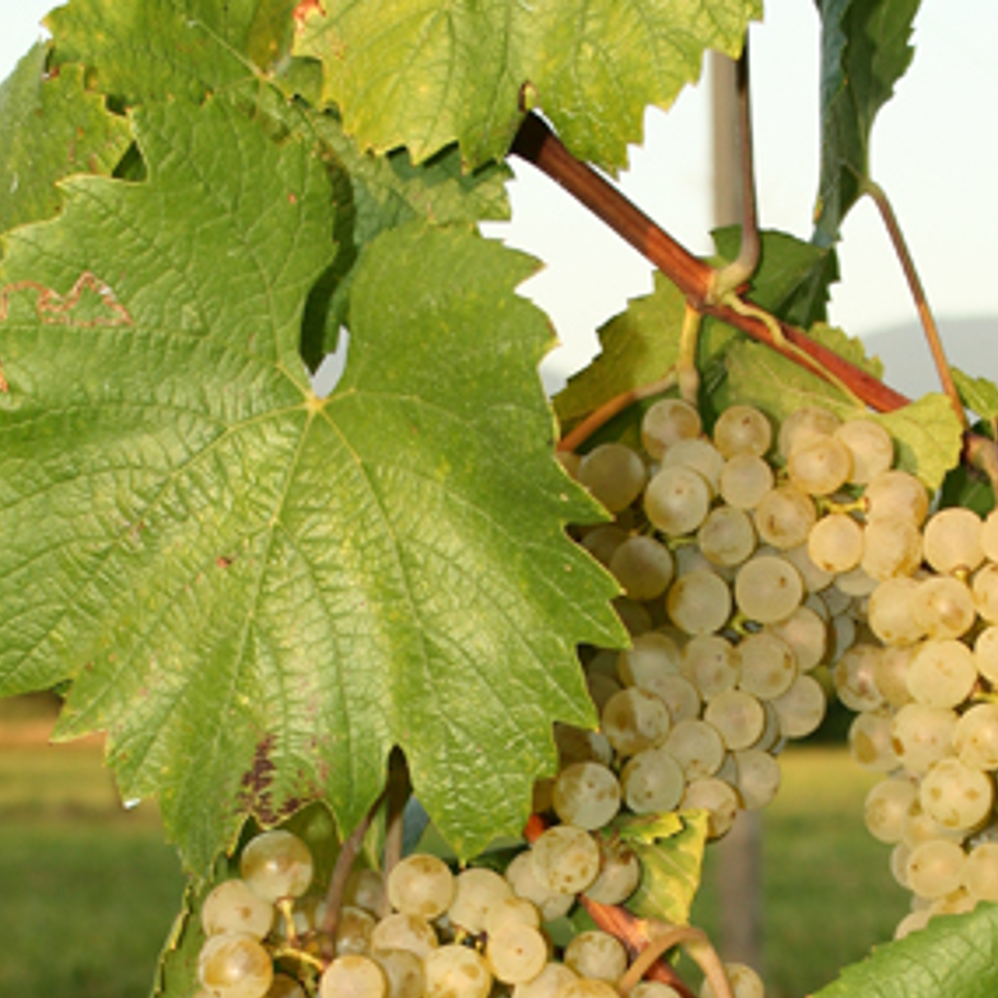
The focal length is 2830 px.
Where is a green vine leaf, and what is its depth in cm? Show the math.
Pixel: (271, 499)
Endpoints: (75, 183), (488, 842)
Span in pixels = √((488 - 75)² + (842 - 183)²) = 778 px
True span ≈ 14.8 cm
Distance from the camera = focal length · true span / span in pixels = 2830 · 14.8 / 778 = 53.8 cm
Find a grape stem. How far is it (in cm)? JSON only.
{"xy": [814, 348], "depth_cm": 58.5}
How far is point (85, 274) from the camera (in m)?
0.534
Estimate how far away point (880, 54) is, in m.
0.649
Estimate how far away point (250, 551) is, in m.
0.542
